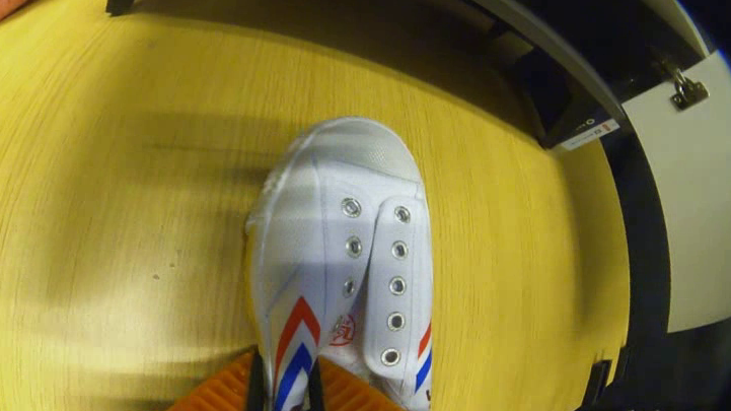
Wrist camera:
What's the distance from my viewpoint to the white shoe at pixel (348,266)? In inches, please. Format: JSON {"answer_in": 4.9}
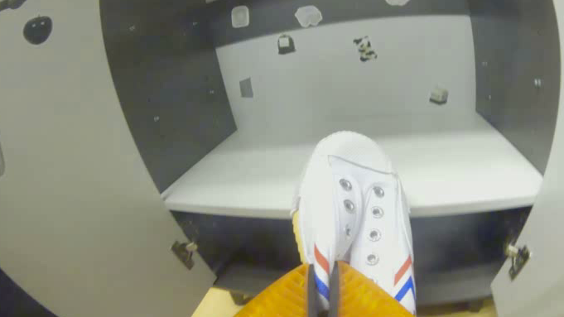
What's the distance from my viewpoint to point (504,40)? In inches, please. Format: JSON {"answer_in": 8.8}
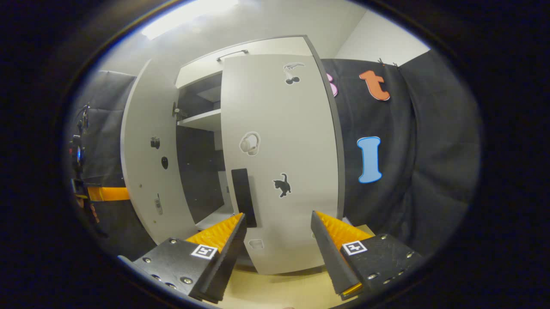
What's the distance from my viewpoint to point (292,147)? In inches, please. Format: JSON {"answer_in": 11.8}
